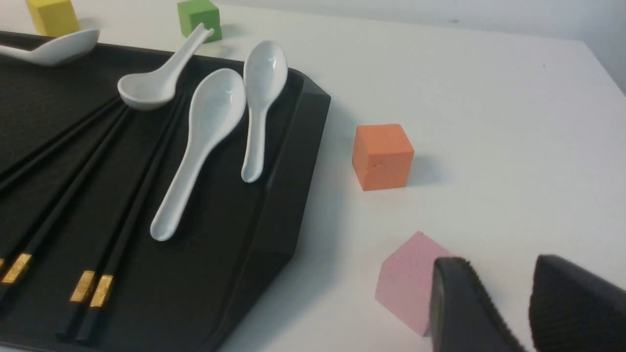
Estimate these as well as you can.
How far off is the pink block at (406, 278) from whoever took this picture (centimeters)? 23.8 centimeters
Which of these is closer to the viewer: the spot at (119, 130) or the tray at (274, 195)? the tray at (274, 195)
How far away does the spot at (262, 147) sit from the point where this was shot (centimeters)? 35.9 centimeters
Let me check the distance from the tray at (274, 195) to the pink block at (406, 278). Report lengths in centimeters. 10.8 centimeters
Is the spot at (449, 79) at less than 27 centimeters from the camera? nope
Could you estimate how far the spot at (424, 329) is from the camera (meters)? 0.246 meters
